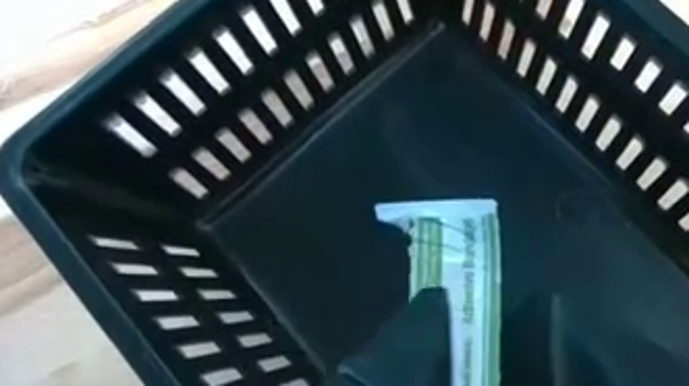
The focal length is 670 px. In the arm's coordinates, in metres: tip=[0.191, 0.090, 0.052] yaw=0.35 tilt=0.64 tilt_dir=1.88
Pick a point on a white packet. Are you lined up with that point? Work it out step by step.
White packet: at (449, 227)
Spot straight below the gripper: (484, 346)
Offset right in the image: about -0.008 m
Offset up in the image: about 0.028 m
Image right, in the arm's axes = (cos(yaw), sin(yaw)) = (cos(0.35), sin(0.35)) = (0.939, 0.343)
Image up, in the arm's axes = (-sin(yaw), cos(yaw)) = (-0.343, 0.939)
Move = offset right * image right + offset up * image up = -0.008 * (0.939, 0.343) + 0.028 * (-0.343, 0.939) = (-0.017, 0.024) m
Goal = tip + move = (0.191, 0.090) + (-0.017, 0.024) = (0.174, 0.114) m
Distance to move = sqrt((-0.017)^2 + 0.024^2) = 0.029 m
Lined up (within 0.02 m)? 0.029 >= 0.02, so no
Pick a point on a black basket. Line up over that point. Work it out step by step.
Black basket: at (422, 54)
Spot straight below the gripper: (484, 346)
Offset right in the image: about -0.016 m
Offset up in the image: about 0.076 m
Image right, in the arm's axes = (cos(yaw), sin(yaw)) = (cos(0.35), sin(0.35)) = (0.939, 0.343)
Image up, in the arm's axes = (-sin(yaw), cos(yaw)) = (-0.343, 0.939)
Move = offset right * image right + offset up * image up = -0.016 * (0.939, 0.343) + 0.076 * (-0.343, 0.939) = (-0.041, 0.066) m
Goal = tip + move = (0.191, 0.090) + (-0.041, 0.066) = (0.150, 0.156) m
Distance to move = sqrt((-0.041)^2 + 0.066^2) = 0.078 m
Lined up before moving (within 0.02 m)? 0.078 >= 0.02, so no
